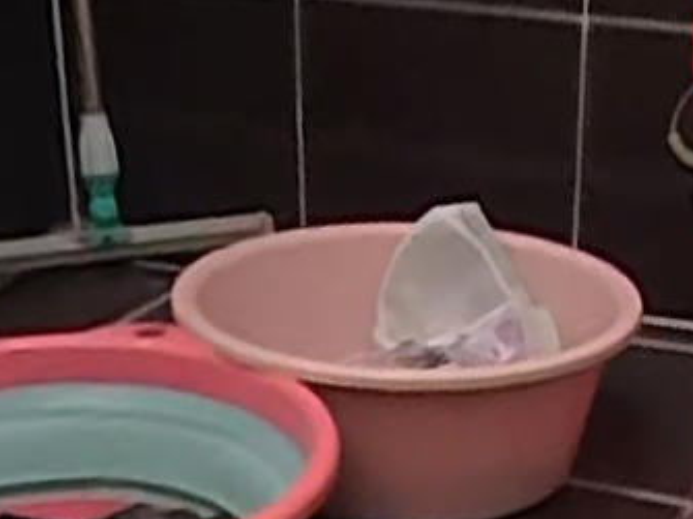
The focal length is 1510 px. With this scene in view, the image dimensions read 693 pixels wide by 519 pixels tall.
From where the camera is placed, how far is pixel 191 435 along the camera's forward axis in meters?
1.06

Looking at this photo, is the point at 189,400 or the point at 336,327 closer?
the point at 189,400

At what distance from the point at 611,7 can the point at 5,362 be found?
0.66 metres

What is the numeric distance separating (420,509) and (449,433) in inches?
2.56

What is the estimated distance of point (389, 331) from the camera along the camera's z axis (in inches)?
48.59

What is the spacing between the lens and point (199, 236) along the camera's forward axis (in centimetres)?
157.8

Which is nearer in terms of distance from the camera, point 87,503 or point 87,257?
point 87,503

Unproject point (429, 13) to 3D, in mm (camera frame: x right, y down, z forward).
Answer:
(86, -252, 1571)

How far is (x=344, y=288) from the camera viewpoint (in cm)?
126.6

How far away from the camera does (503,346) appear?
1.16 m

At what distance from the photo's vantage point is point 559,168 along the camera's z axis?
1.72m

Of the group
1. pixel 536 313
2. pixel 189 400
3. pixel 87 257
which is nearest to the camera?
pixel 189 400

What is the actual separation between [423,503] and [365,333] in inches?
10.55

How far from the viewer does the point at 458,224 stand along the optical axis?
49.14 inches

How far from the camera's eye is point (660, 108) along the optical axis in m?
1.51

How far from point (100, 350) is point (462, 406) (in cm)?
25.3

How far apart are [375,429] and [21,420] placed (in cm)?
24.4

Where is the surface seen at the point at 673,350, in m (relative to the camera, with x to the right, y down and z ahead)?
(0.285, 0.079, 1.302)

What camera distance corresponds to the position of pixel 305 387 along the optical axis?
0.98 metres

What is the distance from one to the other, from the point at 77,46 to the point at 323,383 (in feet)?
2.95

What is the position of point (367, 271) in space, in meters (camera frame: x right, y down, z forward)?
(0.018, 0.011, 1.278)

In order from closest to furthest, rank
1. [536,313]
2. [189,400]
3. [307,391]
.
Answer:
[307,391]
[189,400]
[536,313]

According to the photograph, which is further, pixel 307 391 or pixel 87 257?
pixel 87 257
